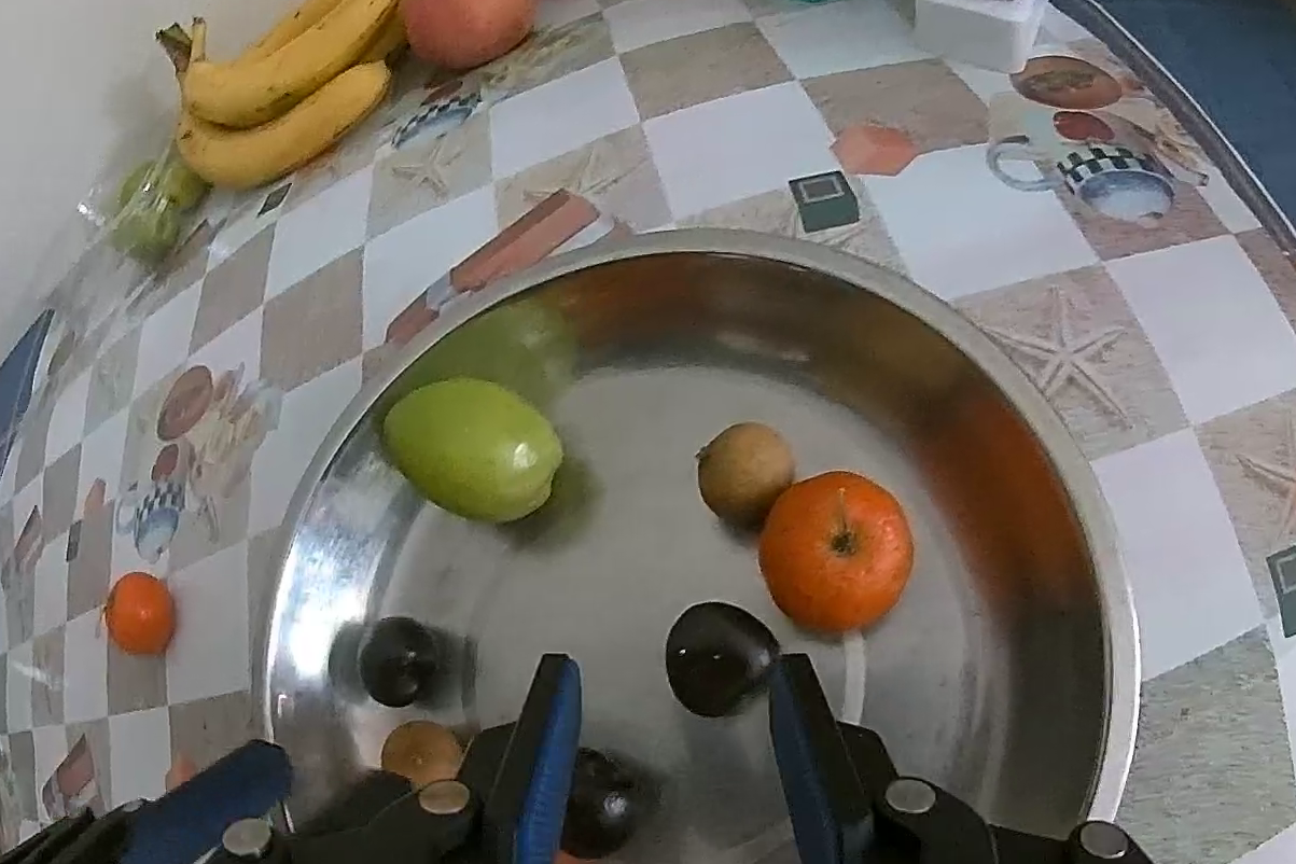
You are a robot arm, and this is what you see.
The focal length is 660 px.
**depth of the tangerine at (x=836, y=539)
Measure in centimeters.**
14.3

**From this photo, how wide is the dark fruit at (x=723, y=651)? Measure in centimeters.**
2.7

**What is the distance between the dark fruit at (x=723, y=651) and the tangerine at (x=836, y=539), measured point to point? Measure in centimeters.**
3.7

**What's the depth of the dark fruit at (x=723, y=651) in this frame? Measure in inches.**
5.9

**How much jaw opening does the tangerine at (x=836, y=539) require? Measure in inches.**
1.4

